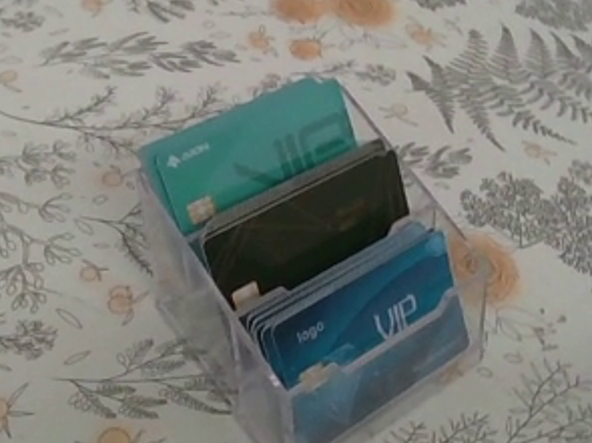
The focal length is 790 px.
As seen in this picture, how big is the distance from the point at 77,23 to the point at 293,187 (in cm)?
20.6

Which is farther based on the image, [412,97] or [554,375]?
[412,97]

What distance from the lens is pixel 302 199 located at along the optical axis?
0.993ft

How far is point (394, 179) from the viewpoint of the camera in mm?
327

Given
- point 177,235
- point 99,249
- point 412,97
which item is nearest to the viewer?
point 177,235

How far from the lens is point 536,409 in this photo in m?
0.34

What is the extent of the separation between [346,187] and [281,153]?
3.0 cm

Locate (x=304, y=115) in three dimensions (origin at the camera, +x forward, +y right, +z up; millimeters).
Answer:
(326, 3, 44)

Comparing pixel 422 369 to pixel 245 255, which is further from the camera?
pixel 422 369

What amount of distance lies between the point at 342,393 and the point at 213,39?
23.4cm

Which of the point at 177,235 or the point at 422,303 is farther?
the point at 422,303

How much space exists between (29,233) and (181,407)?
0.11 m

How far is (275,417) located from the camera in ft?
0.93

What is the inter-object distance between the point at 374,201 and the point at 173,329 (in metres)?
0.10

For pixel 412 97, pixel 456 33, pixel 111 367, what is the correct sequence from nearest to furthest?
pixel 111 367, pixel 412 97, pixel 456 33

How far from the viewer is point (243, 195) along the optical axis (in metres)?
0.31

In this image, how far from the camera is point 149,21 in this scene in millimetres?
448

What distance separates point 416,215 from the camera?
32.1 centimetres

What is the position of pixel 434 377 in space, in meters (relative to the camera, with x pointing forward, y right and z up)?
(0.330, 0.056, -0.064)

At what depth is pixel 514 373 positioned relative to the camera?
0.34 metres

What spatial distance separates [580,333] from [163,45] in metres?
0.26

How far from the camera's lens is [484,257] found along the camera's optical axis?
1.247 feet

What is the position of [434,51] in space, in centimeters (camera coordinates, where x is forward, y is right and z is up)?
(47.0, 8.1, 10.1)
